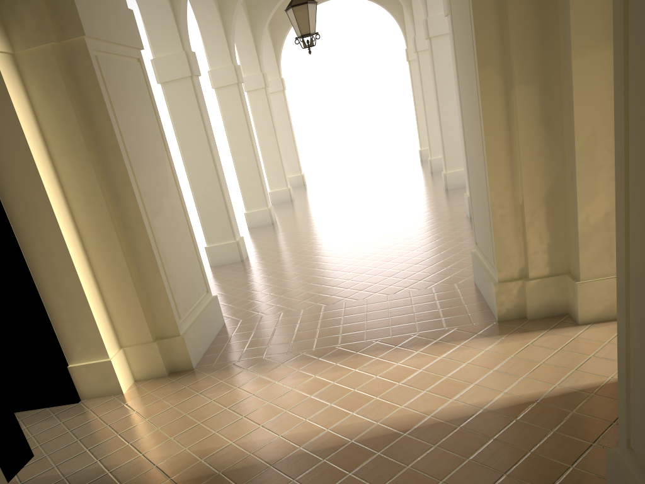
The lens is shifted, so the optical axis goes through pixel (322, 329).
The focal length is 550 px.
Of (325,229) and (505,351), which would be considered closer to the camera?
(505,351)

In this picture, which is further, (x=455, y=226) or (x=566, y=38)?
(x=455, y=226)

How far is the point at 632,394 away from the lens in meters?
2.69

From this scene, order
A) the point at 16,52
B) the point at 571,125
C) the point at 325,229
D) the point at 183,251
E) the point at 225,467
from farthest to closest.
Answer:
1. the point at 325,229
2. the point at 183,251
3. the point at 16,52
4. the point at 571,125
5. the point at 225,467

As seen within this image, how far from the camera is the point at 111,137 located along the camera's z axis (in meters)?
5.62

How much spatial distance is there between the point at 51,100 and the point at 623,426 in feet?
18.6

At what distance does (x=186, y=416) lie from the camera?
17.8 ft

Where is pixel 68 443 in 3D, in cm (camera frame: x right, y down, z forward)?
(-248, 111, 539)

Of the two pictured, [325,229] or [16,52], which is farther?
[325,229]

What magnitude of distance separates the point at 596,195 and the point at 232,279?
21.6 feet

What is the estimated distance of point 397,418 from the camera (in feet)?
15.1

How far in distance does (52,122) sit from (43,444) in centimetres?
321

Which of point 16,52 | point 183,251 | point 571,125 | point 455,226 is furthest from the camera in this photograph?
point 455,226

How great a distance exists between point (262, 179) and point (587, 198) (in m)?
10.7

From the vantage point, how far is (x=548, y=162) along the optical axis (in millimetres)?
5276

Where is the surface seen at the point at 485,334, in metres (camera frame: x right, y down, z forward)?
(1.70, 0.04, 5.74)

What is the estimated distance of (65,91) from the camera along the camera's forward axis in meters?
5.39

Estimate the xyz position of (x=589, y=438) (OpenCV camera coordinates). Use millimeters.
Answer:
(1853, 756, 3833)

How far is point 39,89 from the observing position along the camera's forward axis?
540 centimetres

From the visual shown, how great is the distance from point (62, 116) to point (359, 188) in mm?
13115

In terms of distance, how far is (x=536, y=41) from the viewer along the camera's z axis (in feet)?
16.1

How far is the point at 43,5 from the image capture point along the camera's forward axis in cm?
513

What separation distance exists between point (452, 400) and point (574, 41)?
3180 mm
